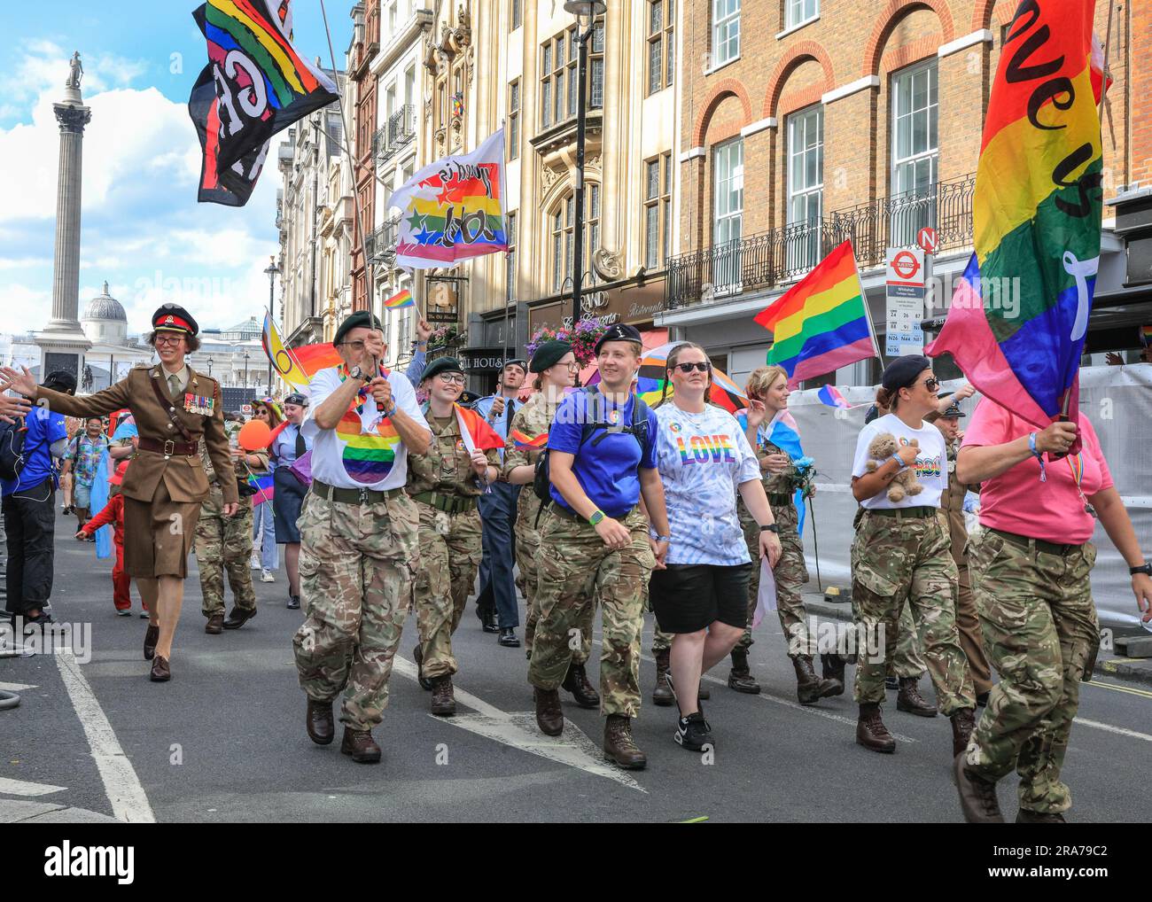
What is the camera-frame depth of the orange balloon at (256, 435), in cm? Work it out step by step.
Edge pixels: (237, 438), (271, 437)
Real size across the line of sight ≈ 29.1 cm
Size in the image = √((271 − 237)² + (438 − 437)²) = 34 px
Focal length ≈ 1190 px
Depth = focal length × real size ÷ size in the image = 1190 × 29.1 ÷ 34 = 1018.5 cm
